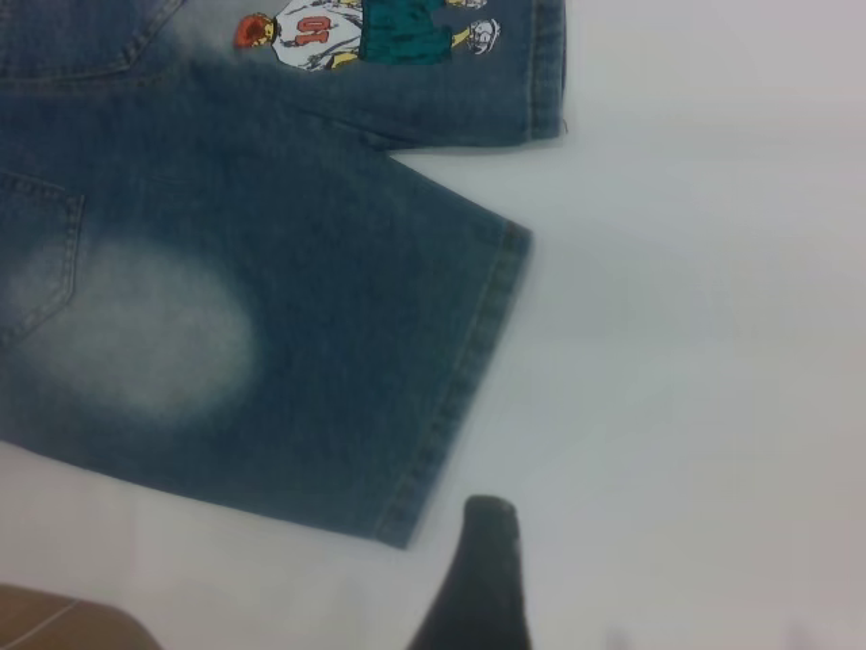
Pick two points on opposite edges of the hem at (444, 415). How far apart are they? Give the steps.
Actual span ~ 18.1 cm
Edges: (388, 543), (526, 229)
Span in pixels = sqrt((526 - 388)**2 + (543 - 229)**2) = 343 px
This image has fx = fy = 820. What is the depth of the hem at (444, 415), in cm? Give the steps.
Distance = focal length * actual span / span in pixels = 820 * 18.1 / 343 = 43.3 cm
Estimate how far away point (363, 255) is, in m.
0.460
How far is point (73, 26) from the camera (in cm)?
54.1
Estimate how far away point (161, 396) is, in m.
0.456
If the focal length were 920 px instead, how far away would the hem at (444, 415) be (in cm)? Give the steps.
Distance = focal length * actual span / span in pixels = 920 * 18.1 / 343 = 48.5 cm
